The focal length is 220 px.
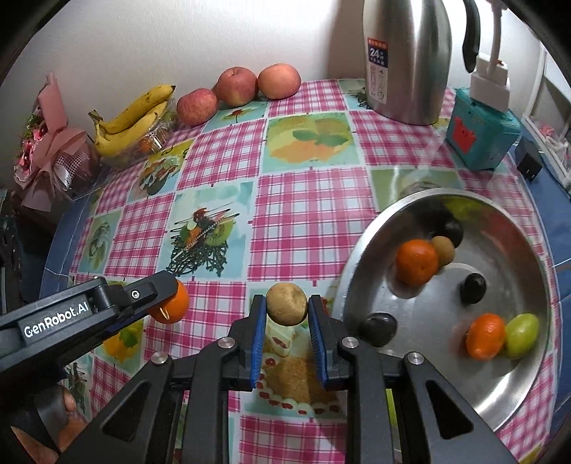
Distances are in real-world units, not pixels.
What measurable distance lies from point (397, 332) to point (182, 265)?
221mm

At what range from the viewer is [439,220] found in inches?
6.45

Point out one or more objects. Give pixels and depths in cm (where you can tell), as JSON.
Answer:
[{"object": "wrapped bouquet", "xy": [50, 150]}, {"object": "steel bowl", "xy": [360, 250], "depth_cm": 15.3}, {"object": "teal box", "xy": [482, 134]}, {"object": "steel thermos jug", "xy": [405, 61]}, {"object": "green fruit", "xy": [522, 334]}, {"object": "round brown fruit", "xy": [286, 303], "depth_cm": 12.0}]

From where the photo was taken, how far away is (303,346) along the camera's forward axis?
0.164 meters

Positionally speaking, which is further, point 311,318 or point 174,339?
point 174,339

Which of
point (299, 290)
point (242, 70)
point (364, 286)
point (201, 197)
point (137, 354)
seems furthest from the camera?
point (242, 70)

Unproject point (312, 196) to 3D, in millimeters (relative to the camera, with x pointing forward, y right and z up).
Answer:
(220, 29, 51)

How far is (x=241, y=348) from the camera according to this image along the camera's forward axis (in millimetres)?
76

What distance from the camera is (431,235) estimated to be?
17.0 cm

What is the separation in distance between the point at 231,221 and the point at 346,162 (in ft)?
0.473

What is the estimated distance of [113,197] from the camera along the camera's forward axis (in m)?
0.321

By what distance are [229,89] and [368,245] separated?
0.345 metres

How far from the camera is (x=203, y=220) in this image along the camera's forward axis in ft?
0.789

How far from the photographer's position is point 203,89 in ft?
0.997

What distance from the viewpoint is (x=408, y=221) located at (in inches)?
6.46

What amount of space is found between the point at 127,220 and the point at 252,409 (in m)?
0.314

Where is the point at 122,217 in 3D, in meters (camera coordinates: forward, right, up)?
(0.289, -0.269, 0.047)

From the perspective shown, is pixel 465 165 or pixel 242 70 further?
pixel 242 70
